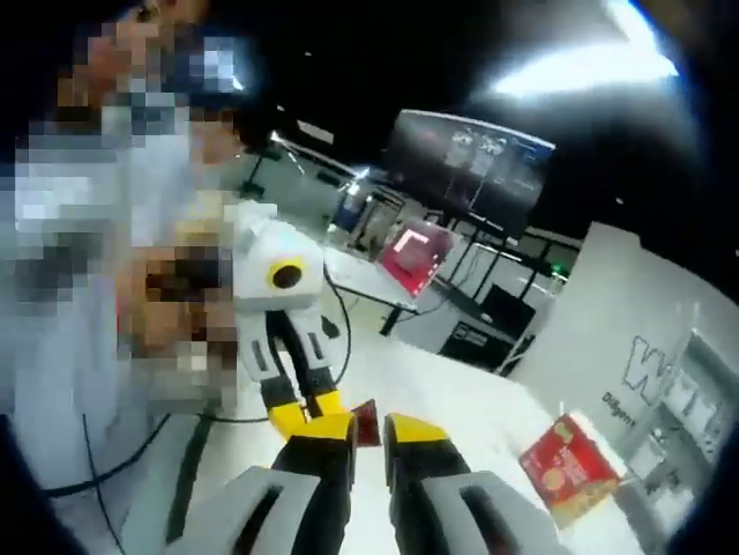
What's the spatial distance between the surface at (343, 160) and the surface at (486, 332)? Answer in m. approx. 3.985 m
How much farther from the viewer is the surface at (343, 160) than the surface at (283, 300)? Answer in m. approx. 3.995 m
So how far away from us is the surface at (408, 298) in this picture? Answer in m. approx. 0.695 m
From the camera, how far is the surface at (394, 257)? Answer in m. approx. 0.859 m
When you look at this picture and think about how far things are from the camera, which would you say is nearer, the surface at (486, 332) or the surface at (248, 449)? the surface at (248, 449)
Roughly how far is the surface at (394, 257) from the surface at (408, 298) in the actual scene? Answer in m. approx. 0.222 m
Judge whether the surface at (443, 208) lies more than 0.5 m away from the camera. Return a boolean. true
